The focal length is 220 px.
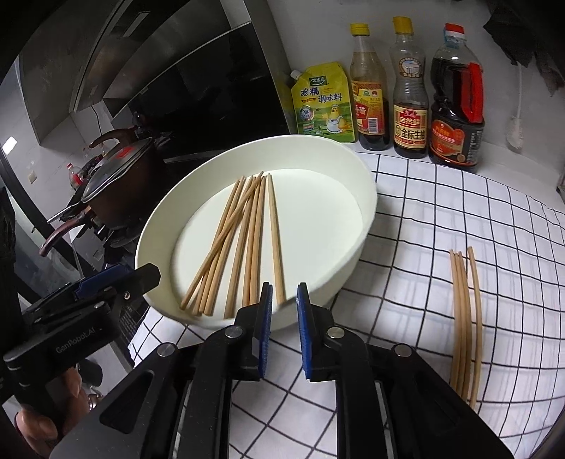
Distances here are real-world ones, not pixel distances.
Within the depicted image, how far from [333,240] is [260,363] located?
182 millimetres

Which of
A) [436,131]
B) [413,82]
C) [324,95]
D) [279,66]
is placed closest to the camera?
[413,82]

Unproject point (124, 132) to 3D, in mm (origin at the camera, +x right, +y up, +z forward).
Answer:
(-325, 223, 314)

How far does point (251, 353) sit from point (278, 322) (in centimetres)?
9.8

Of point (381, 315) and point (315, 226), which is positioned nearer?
point (381, 315)

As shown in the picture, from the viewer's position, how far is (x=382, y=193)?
0.29m

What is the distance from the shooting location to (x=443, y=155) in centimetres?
26.7

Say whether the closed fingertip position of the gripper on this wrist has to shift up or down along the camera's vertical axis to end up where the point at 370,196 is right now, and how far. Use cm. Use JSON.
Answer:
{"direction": "up", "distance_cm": 7.7}

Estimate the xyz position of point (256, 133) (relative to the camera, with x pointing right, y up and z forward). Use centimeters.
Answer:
(-6.3, 24.7, 45.5)

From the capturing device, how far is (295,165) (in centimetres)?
33.0

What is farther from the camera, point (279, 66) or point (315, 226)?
point (279, 66)

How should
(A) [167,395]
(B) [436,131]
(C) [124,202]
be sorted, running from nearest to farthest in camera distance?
(A) [167,395], (B) [436,131], (C) [124,202]

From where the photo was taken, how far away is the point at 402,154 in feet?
1.09

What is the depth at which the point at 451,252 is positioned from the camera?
19.6 cm

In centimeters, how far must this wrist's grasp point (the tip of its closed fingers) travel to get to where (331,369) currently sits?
6.6

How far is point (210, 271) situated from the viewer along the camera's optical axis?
238 mm

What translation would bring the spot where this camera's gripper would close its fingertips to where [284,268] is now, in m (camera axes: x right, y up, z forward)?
(-0.001, 0.008, 0.097)

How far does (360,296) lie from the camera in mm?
206

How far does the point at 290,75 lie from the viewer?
14.27 inches

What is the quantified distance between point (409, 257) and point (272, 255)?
15.6cm

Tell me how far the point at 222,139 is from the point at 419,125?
0.46 meters

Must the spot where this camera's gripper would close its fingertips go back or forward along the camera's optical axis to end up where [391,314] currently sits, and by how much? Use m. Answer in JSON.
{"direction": "forward", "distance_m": 0.055}

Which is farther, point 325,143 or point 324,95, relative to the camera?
point 324,95

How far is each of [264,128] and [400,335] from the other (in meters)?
0.46

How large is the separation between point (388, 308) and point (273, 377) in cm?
12.9

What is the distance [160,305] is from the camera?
0.17 m

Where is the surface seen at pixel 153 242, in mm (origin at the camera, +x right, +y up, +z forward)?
(-179, -2, 260)
